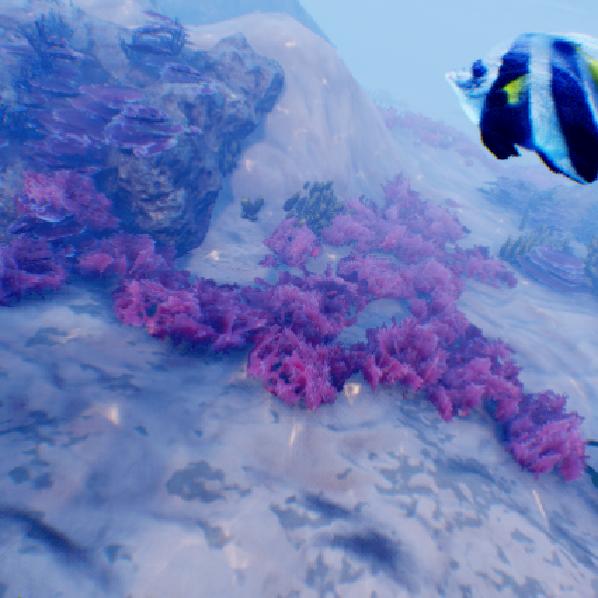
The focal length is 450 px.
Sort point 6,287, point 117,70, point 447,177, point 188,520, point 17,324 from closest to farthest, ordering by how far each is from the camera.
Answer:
point 188,520
point 17,324
point 6,287
point 117,70
point 447,177

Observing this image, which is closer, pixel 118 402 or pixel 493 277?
pixel 118 402

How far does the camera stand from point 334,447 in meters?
4.40

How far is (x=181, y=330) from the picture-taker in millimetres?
5116

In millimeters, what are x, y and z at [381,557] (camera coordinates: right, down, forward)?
(645, 1949, 3605)

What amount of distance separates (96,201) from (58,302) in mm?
1564

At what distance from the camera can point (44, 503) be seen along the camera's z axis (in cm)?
316

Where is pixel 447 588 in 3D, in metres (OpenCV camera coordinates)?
(1.13, 2.15, 3.54)

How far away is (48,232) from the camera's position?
19.4 feet

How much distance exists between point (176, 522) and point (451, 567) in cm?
215

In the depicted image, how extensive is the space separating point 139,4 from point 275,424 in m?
12.3

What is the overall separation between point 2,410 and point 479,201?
1516 centimetres

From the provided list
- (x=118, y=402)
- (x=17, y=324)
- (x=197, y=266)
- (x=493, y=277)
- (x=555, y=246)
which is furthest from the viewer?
(x=555, y=246)

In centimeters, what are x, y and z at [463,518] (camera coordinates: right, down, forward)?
(147, 191, 408)

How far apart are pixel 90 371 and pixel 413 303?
4.75 metres

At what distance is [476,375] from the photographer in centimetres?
560

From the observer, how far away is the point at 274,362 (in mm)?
4906

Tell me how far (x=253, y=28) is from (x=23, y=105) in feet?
19.6

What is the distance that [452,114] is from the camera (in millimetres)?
40688

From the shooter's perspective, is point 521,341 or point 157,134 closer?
point 157,134

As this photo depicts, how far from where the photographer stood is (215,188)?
8.31 meters

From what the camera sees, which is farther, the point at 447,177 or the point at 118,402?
the point at 447,177

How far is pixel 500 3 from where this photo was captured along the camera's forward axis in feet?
169
